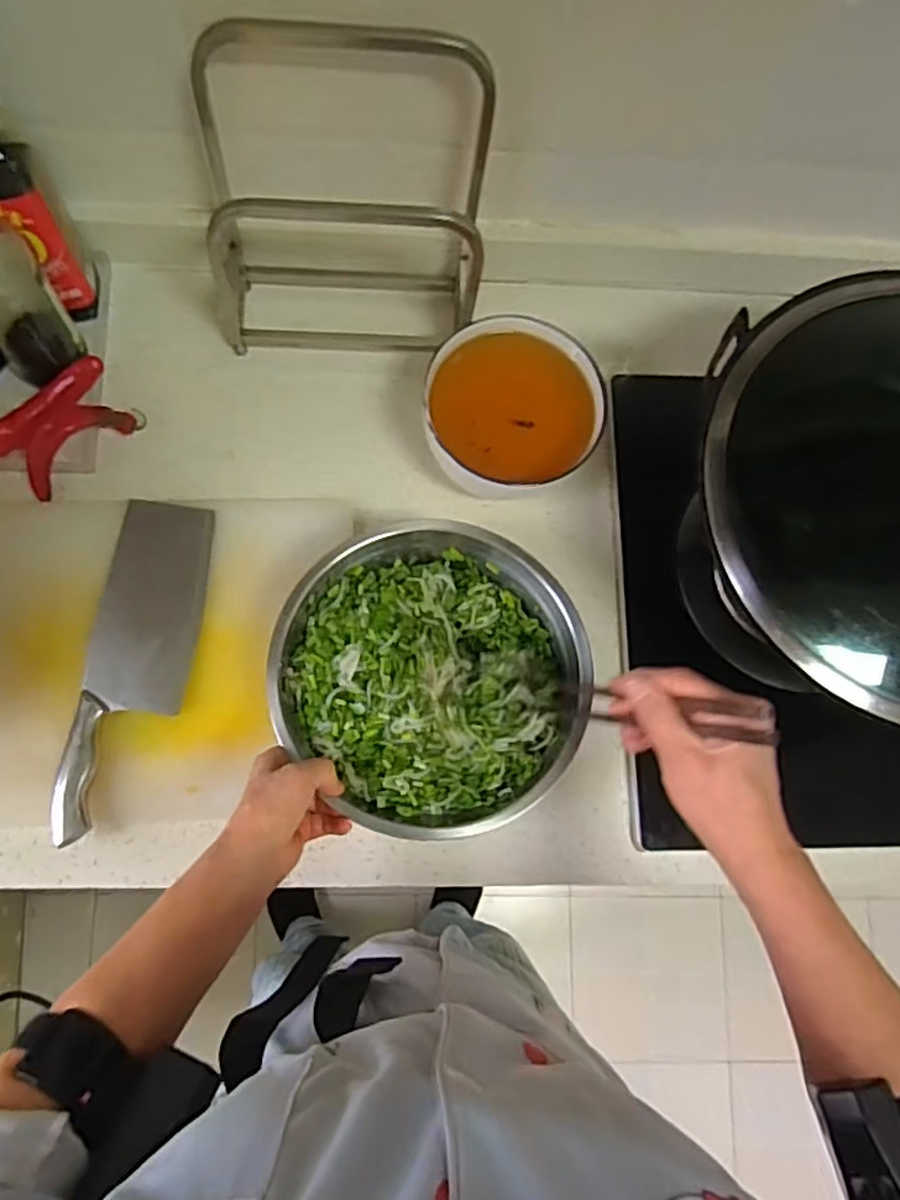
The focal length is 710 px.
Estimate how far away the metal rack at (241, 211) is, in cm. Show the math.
Endpoints: (342, 24), (342, 350)
Physical span ≈ 27.4 cm
Apparent span = 350 - 24 = 326 px
Distance from the camera = focal length · physical span / apparent span = 710 · 27.4 / 326 = 59.7 cm
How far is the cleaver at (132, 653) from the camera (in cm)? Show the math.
Endpoints: (158, 502), (73, 844)
Physical span ≈ 30.1 cm
Apparent span = √((158 - 73)² + (844 - 502)²) = 352 px
Distance from the camera = focal length · physical span / apparent span = 710 · 30.1 / 352 = 60.7 cm
